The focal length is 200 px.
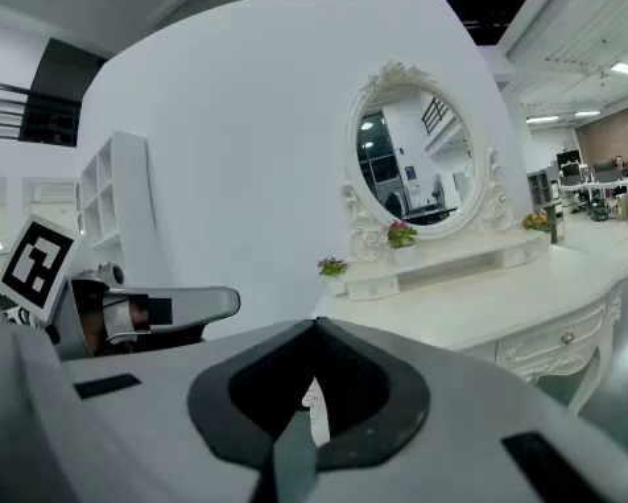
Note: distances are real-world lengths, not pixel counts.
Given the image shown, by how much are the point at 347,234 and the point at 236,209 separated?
515 mm

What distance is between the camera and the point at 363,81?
601 millimetres

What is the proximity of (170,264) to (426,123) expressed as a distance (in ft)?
5.001

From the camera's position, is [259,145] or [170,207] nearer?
[259,145]

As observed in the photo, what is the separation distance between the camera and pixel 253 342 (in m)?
0.083

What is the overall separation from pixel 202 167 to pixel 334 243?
762mm

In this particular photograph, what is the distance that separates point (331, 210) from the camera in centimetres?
76.9

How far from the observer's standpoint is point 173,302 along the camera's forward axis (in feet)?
0.414

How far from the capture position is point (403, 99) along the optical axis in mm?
605

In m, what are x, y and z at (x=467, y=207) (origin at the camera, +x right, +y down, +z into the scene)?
(0.552, -0.139, 0.596)

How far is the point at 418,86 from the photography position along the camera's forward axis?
1.816ft

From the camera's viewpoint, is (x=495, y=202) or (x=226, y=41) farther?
(x=226, y=41)

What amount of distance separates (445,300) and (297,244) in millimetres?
575

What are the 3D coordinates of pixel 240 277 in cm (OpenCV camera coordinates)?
(-35.4, 13.4, 94.8)

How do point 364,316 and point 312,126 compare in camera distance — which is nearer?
point 364,316

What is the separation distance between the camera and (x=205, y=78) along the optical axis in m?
0.757

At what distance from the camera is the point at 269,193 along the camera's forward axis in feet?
2.675

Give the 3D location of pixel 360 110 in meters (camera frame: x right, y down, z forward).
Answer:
(0.175, -0.517, 0.611)

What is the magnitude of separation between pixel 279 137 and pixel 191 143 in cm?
52.8

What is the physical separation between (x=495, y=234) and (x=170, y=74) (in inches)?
76.22

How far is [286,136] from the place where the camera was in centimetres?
73.6
